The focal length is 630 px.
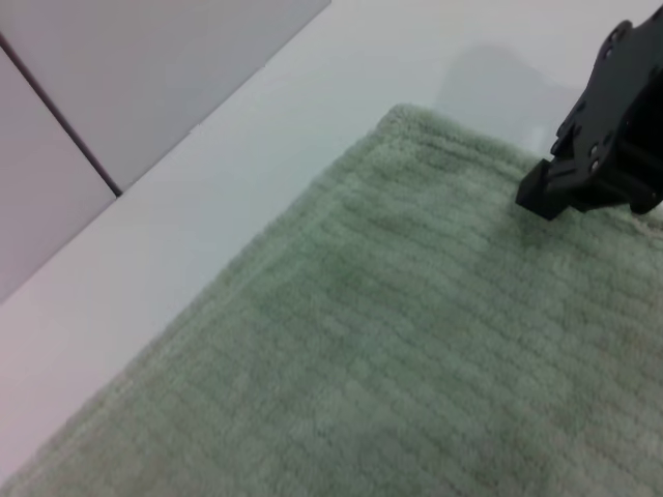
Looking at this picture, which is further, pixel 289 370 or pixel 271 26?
pixel 271 26

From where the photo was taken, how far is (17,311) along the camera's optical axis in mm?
354

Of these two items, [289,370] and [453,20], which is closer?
[289,370]

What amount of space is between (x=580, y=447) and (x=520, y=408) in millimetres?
26

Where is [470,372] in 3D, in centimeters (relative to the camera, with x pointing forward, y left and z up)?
(26.9, -6.2, -5.1)

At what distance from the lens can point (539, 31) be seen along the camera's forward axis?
0.385 m

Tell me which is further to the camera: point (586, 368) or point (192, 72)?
point (192, 72)

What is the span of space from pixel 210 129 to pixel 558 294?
0.236 meters

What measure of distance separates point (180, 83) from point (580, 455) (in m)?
0.294

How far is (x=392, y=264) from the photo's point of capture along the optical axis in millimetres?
309

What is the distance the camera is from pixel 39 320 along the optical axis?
34.6cm

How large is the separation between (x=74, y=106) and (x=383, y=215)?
0.576 feet

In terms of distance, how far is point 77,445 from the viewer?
29.0 cm

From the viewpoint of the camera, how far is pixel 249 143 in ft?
1.275

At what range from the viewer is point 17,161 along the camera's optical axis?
1.087ft

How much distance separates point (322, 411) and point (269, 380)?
0.098 ft

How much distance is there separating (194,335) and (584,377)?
0.585 ft

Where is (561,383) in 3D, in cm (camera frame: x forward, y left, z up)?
(25.8, -9.6, -5.4)

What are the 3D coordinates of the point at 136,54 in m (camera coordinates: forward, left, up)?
(0.353, 0.104, 0.109)

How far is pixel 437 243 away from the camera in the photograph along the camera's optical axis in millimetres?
310

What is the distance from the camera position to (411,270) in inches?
11.99
